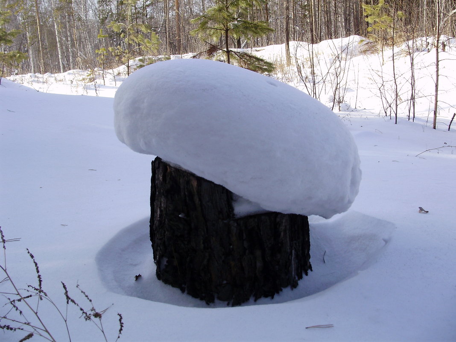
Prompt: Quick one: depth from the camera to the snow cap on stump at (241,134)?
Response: Somewhere near 0.974 metres.

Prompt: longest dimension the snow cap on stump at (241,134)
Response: I'd say 0.670 metres.

